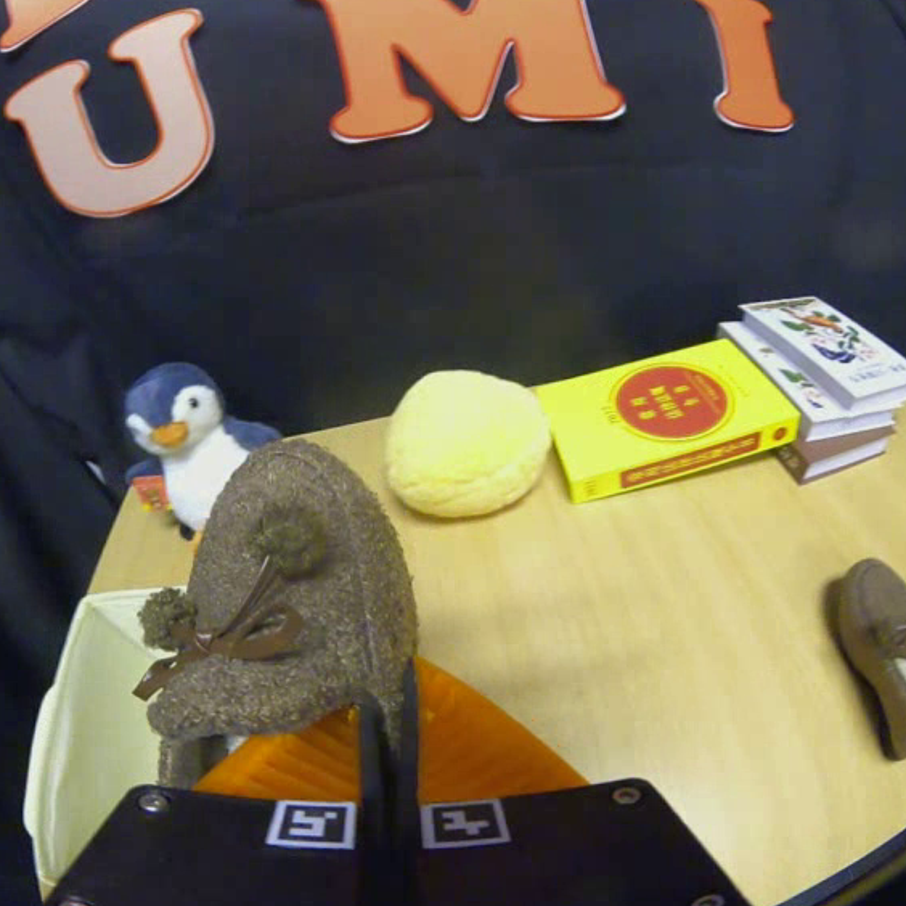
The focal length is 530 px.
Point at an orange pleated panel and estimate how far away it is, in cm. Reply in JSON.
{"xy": [458, 755], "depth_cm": 8.7}
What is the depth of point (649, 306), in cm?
66.4
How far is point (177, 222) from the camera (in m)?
0.601
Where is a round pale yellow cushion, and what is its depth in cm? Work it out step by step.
Location: (468, 444)
Edges: (384, 444), (551, 444)
Apparent size = 551 − 384 = 167 px
Physical size ≈ 15.9 cm
Depth = focal length × physical size / apparent size = 530 × 15.9 / 167 = 50.5 cm
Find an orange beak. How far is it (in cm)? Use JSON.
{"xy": [169, 436], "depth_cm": 47.3}
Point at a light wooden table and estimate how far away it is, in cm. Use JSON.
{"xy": [635, 620], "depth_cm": 38.5}
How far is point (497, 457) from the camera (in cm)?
46.4
